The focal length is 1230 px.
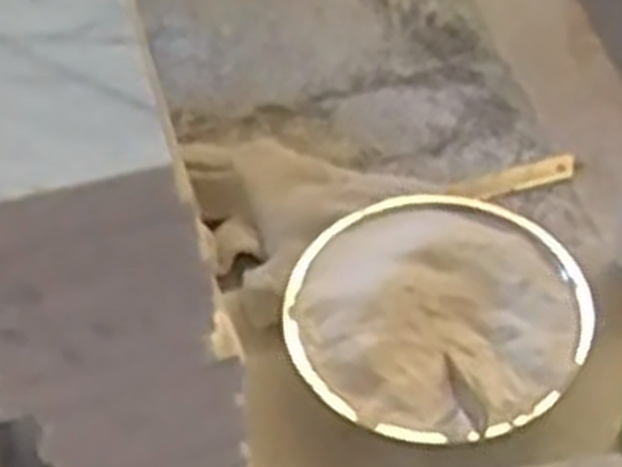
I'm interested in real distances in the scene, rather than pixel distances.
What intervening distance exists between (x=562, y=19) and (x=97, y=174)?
0.565 meters

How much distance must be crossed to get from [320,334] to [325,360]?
0.62 inches

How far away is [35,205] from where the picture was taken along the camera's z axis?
36.0 cm

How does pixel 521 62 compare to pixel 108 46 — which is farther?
pixel 521 62

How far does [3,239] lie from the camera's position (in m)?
0.368

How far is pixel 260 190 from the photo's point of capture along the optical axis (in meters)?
0.702

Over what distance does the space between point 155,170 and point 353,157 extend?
394mm

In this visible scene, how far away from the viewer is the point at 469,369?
601 millimetres

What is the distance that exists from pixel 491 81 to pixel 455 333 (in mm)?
248

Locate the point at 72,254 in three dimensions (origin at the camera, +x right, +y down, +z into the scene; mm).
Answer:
(-73, 6, 384)

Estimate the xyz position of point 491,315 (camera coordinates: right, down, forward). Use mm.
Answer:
(91, 41, 619)

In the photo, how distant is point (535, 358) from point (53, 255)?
290mm

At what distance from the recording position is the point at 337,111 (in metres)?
0.790

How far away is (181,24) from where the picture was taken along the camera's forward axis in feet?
2.731

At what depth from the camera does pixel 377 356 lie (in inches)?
23.39

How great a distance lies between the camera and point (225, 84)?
801mm

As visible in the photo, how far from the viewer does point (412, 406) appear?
583 mm

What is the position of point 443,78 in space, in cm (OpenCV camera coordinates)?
(8.8, -10.2, 80.7)

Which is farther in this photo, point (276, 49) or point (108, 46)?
point (276, 49)

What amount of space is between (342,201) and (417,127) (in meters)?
0.100
